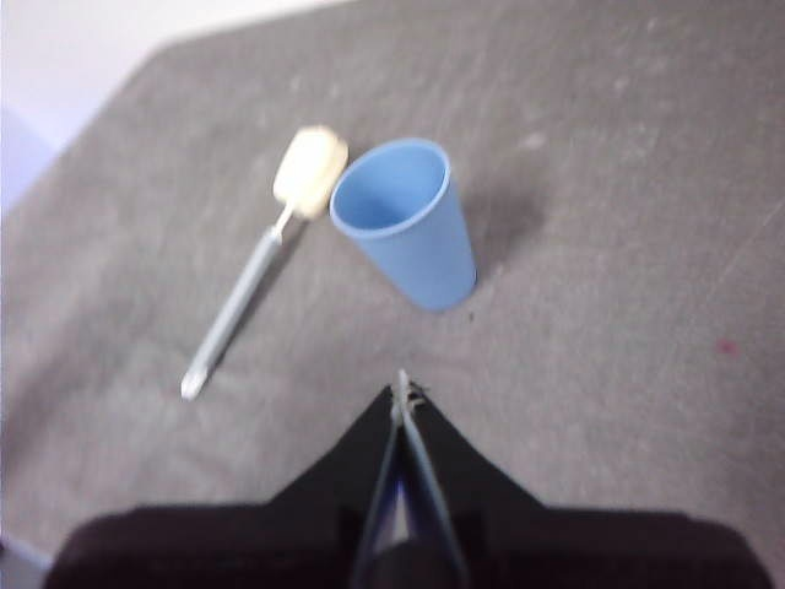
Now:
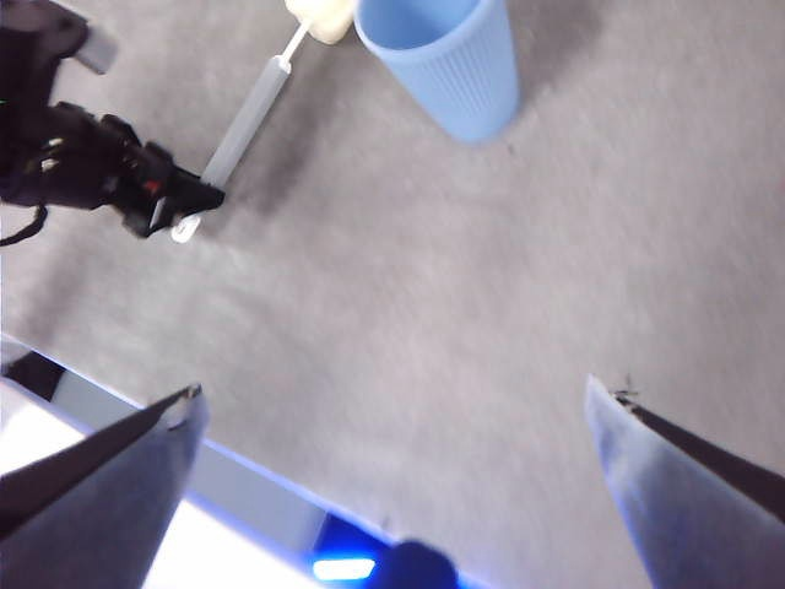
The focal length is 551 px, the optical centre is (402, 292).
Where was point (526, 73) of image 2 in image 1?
[483, 253]
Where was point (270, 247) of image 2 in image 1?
[238, 407]
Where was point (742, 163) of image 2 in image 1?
[677, 327]
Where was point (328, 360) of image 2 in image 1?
hidden
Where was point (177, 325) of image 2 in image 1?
[129, 491]
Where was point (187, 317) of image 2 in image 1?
[141, 481]
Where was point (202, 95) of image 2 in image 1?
[192, 270]
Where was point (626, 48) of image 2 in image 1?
[566, 235]
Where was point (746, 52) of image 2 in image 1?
[667, 237]
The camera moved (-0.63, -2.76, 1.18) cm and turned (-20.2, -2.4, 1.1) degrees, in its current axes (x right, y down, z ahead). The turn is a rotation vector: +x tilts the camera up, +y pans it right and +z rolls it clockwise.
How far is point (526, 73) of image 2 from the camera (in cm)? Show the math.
In image 1: (483, 253)
Lens distortion: small
Corrected for the turn = (483, 253) rotated by (20.2, 2.4, -1.1) degrees = (513, 41)
Shift in y = 41 − 73 = -32 px
Pixels from centre = 41 − 292 = -251 px
Depth = (focal length × move down − pixels from centre × move ahead) ÷ shift = (551 × (-2.76) − (-251) × 1.18) ÷ (-32) = (-1520.76 − (-296.18)) ÷ (-32) = -1224.58 ÷ (-32) = 38.3 cm
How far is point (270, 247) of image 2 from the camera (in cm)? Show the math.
In image 1: (238, 407)
Lens distortion: small
Corrected for the turn = (238, 407) rotated by (20.2, 2.4, -1.1) degrees = (265, 213)
Shift in y = 213 − 247 = -34 px
Pixels from centre = 213 − 292 = -79 px
Depth = (focal length × move down − pixels from centre × move ahead) ÷ shift = (551 × (-2.76) − (-79) × 1.18) ÷ (-34) = (-1520.76 − (-93.22)) ÷ (-34) = -1427.54 ÷ (-34) = 42.0 cm
